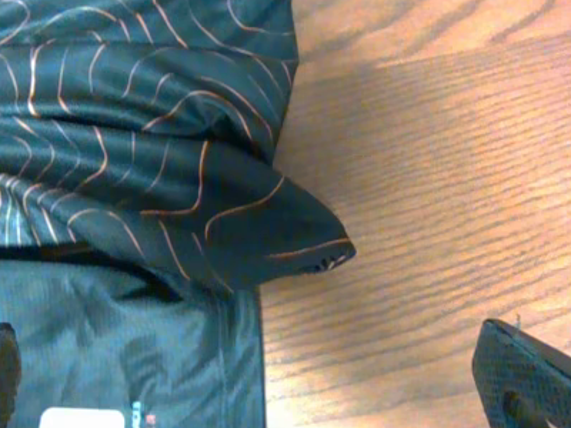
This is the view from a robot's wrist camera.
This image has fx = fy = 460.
sideways move needed to align with the fabric seen at (42, 77)? No need to be exact.
10 cm to the left.
How far does the hand need to go straight ahead to be even with the fabric seen at (42, 77)? No need to be exact.
About 16 cm.
